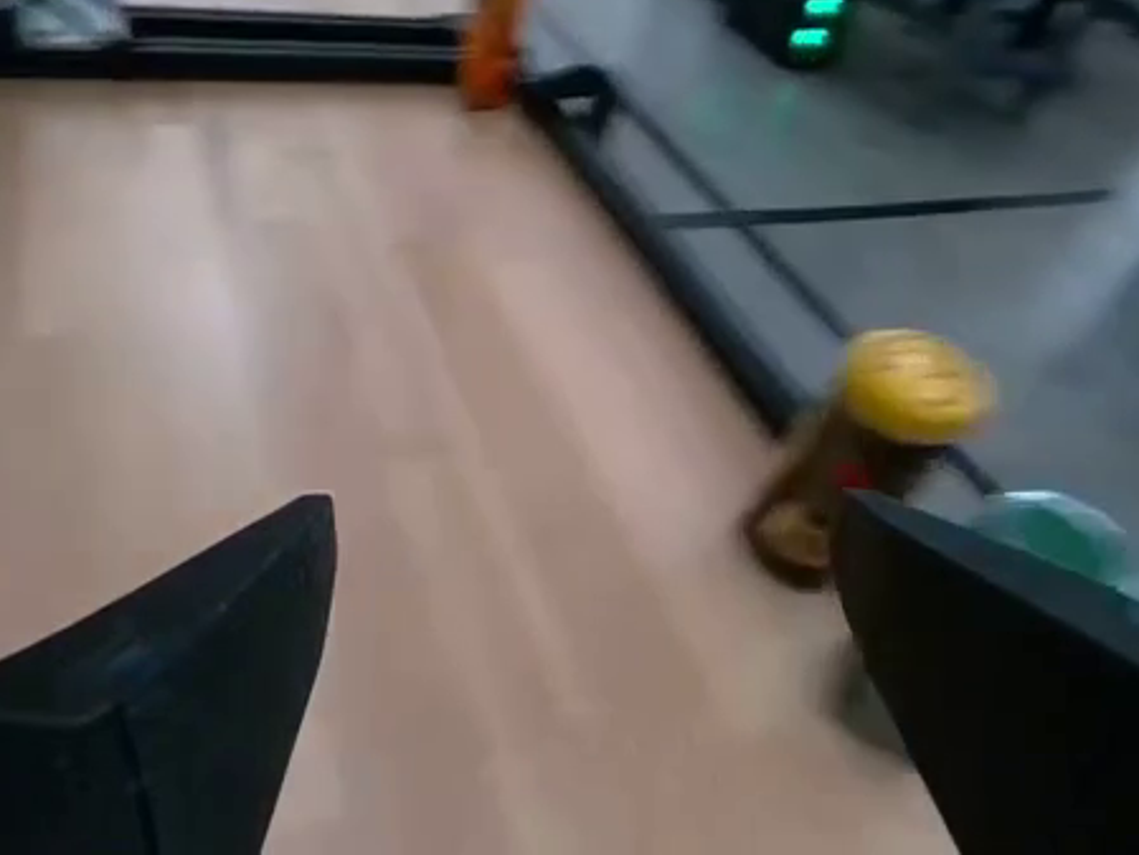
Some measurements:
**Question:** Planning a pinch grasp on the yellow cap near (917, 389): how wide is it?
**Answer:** Close to 5.1cm.

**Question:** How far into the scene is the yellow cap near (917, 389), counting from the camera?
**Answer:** Approximately 28.6cm.

